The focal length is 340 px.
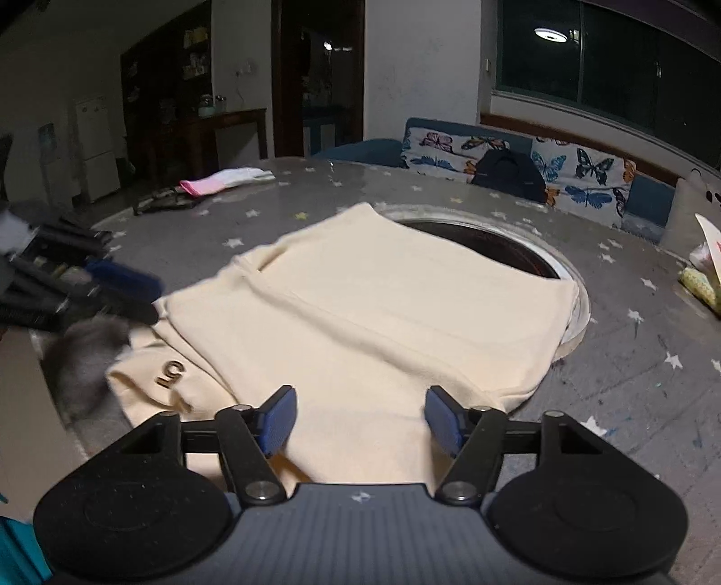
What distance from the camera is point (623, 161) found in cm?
122.0

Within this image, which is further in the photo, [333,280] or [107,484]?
[333,280]

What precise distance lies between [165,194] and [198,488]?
671 mm

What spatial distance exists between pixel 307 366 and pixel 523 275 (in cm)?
24.0

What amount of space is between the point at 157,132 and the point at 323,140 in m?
1.70

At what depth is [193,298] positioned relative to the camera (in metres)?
0.24

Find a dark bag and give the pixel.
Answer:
(509, 173)

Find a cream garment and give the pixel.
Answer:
[361, 306]

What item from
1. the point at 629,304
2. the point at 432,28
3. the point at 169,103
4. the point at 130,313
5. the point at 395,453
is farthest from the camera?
the point at 169,103

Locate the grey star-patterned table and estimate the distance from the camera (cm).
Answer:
(631, 383), 19.2 cm

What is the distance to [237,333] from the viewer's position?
0.701 ft

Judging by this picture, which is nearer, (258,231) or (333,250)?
(333,250)

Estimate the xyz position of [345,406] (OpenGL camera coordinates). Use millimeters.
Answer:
(-8, -45, -158)

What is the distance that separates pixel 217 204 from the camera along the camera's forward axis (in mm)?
491

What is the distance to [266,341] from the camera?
20.9cm

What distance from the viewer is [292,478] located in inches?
5.34

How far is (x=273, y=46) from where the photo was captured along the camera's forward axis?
2009mm

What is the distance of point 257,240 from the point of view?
1.219 feet

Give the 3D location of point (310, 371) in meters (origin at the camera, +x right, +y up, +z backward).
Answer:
(-0.029, -0.034, -0.191)

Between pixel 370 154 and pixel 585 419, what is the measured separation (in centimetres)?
165.5
